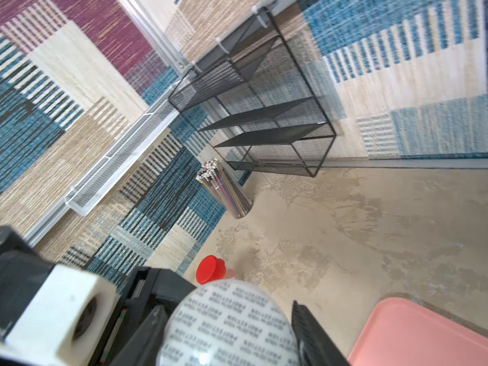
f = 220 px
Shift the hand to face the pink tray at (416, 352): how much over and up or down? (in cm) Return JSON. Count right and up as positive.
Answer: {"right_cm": 24.4, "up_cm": -21.5}
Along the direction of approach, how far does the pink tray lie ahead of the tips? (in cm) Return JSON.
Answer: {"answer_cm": 11.4}
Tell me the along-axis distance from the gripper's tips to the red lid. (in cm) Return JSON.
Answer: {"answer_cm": 30.9}
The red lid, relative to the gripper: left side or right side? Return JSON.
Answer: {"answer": "left"}
